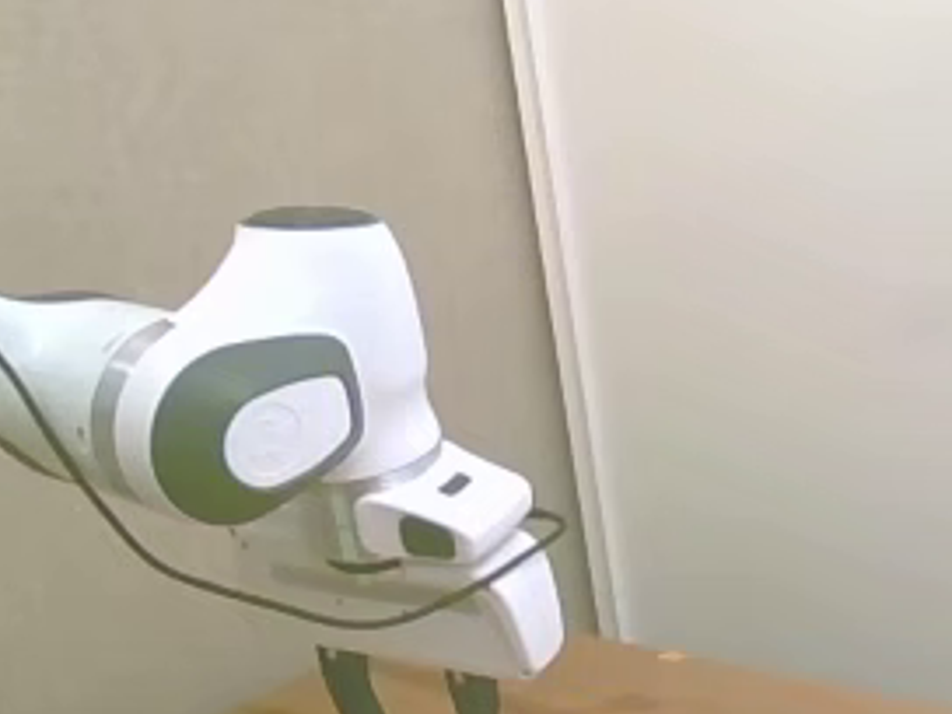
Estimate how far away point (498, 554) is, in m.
0.721
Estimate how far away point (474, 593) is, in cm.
73.7
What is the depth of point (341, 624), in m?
0.785
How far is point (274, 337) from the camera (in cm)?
63.8
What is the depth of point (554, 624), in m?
0.751
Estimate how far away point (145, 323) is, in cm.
65.2
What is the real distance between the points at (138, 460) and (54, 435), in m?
0.072
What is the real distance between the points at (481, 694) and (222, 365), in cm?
26.6
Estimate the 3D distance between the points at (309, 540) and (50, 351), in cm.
15.9
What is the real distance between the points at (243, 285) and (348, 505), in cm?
12.8
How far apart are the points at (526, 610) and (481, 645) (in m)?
0.041
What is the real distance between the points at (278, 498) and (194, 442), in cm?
5.1
